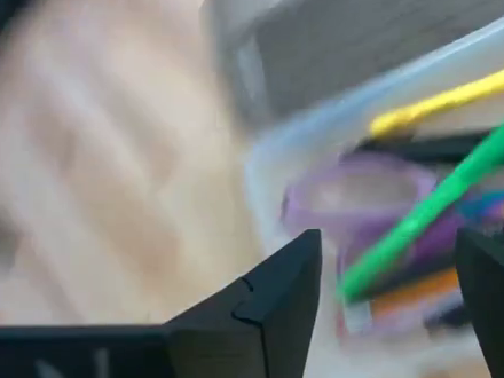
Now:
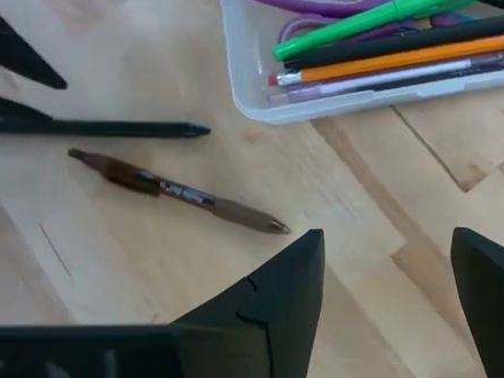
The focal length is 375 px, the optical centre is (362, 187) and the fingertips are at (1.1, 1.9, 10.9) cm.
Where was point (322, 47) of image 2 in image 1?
[386, 272]
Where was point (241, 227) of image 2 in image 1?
out of view
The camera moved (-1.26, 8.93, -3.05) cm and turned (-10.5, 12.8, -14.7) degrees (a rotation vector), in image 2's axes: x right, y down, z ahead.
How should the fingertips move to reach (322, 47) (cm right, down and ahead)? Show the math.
In image 1: (386, 272)
Lens distortion: small
Corrected for the turn = (386, 272) rotated by (10.5, -12.8, 14.7) degrees = (289, 196)
Parallax in y = 196 - 47 = 149 px
Pixels from centre = 196 - 187 = 9 px
Depth = (focal length · move down - pixels from centre · move ahead) / parallax = (375 · 8.93 - 9 · (-3.05)) / 149 = (3348.75 - (-27.45)) / 149 = 3376.2 / 149 = 22.7 cm
Right of the camera = (x - centre x) · depth / focal length = (322 - 362) · 22.7 / 375 = -2.4 cm
Down from the camera = (y - centre y) · depth / focal length = (47 - 187) · 22.7 / 375 = -8.5 cm
From the fingertips = (right, down, depth) - fingertips = (-2.4, -8.5, 22.7) - (1.1, 1.9, 10.9) = (-3.5, -10.4, 11.8) cm
If I closed now, would that point be between the fingertips? no
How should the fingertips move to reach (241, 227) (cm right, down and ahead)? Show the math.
In image 1: out of view, so can't triangulate
Depth by eye ≈ 22.1 cm
Right of the camera = (x - centre x) · depth / focal length = (241 - 362) · 22.1 / 375 = -7.1 cm
Down from the camera = (y - centre y) · depth / focal length = (227 - 187) · 22.1 / 375 = 2.4 cm
From the fingertips = (right, down, depth) - fingertips = (-7.1, 2.4, 22.1) - (1.1, 1.9, 10.9) = (-8.2, 0.5, 11.2) cm
If I closed now, would that point be between the fingertips? no
